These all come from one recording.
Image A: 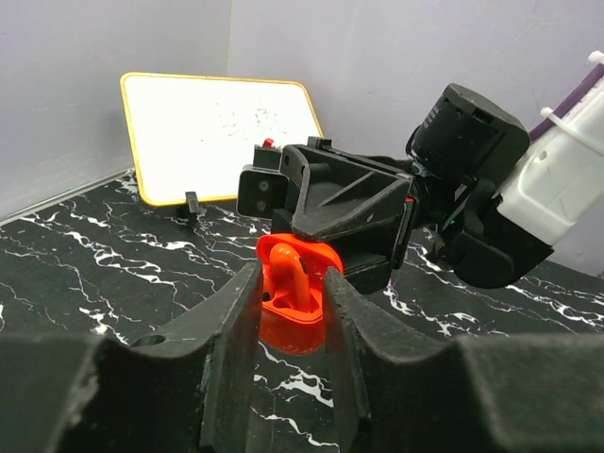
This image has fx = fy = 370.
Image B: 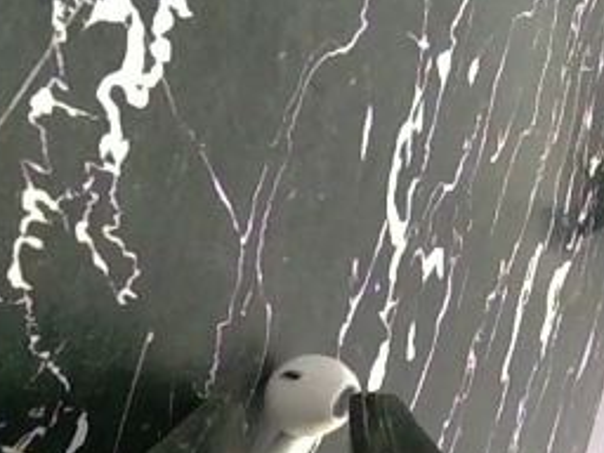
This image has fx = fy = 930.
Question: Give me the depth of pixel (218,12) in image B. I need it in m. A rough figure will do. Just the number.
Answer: 0.13

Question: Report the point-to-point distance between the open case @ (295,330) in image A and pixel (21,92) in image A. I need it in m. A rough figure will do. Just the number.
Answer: 0.48

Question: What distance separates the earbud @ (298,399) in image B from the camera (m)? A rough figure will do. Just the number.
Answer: 0.16

